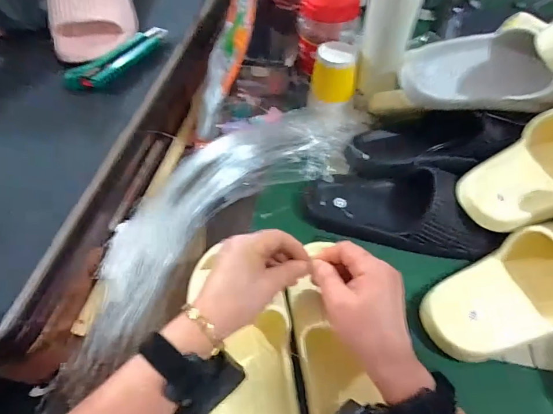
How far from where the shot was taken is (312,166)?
49.5 centimetres

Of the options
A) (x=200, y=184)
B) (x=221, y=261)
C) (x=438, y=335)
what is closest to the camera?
(x=221, y=261)

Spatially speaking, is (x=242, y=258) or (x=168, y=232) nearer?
(x=242, y=258)

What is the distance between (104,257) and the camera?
0.421m

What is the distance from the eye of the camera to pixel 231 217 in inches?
18.98

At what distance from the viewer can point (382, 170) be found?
492 mm

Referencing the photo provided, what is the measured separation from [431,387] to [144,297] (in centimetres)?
29.9

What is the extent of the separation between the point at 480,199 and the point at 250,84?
0.369m

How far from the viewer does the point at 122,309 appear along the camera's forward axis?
40.5cm

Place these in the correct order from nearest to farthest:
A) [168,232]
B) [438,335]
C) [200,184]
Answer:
[438,335], [168,232], [200,184]

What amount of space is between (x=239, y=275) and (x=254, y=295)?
0.022 meters

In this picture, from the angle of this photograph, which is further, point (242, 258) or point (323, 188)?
point (323, 188)

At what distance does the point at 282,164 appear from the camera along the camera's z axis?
1.666 feet

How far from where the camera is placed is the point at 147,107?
0.465 meters

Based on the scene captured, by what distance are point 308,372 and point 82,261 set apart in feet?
0.871

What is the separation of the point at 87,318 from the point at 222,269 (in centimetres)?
19.1

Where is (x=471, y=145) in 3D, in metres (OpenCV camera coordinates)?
(0.256, -0.081, 0.484)

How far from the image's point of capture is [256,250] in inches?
12.97

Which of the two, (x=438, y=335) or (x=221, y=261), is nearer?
(x=221, y=261)

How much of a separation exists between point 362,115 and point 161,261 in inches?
14.04

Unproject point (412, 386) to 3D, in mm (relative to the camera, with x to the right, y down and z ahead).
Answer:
(106, 141, 289)

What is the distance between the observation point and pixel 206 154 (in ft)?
1.745

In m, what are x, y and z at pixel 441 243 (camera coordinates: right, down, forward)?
(0.188, 0.042, 0.422)
